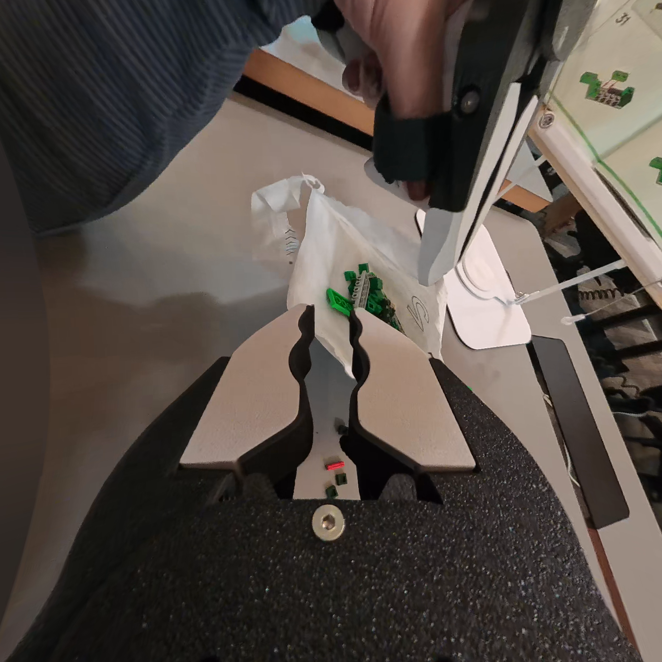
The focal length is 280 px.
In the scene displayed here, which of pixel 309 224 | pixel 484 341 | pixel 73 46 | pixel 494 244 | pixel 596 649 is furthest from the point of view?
pixel 494 244

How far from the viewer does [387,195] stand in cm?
39.9

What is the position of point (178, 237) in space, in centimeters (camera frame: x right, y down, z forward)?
(-13.4, -8.2, 24.3)

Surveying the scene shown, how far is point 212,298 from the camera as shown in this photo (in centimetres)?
23.7

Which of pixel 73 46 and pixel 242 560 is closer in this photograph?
pixel 242 560

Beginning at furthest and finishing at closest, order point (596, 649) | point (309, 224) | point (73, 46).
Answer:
point (309, 224)
point (73, 46)
point (596, 649)

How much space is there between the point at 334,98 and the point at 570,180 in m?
0.29

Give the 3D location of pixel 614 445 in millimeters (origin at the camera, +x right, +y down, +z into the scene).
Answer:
(433, 175, 424)

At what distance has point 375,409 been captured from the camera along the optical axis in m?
0.08

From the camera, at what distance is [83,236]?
211mm

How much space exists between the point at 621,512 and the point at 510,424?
0.21m

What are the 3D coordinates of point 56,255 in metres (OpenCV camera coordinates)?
(-0.197, -0.054, 0.199)

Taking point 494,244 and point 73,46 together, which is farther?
point 494,244

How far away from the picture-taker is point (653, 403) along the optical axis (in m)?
1.45

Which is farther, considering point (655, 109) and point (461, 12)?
point (655, 109)

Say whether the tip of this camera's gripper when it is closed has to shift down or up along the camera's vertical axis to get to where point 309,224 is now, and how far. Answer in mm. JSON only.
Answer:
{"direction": "up", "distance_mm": 59}

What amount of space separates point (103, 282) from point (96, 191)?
0.08 m

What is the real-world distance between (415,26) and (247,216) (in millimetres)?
221

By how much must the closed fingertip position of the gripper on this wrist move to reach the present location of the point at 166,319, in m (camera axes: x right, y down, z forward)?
(-0.128, 0.001, 0.072)

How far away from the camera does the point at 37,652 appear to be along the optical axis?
39 mm

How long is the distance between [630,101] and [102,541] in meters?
0.43

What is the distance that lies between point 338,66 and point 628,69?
305 millimetres

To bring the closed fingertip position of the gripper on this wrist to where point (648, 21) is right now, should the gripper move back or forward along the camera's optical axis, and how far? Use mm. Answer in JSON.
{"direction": "forward", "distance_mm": 84}

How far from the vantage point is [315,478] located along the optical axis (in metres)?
0.22

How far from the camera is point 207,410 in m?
0.07

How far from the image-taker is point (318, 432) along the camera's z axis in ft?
0.77

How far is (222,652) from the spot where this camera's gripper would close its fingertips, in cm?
12.0
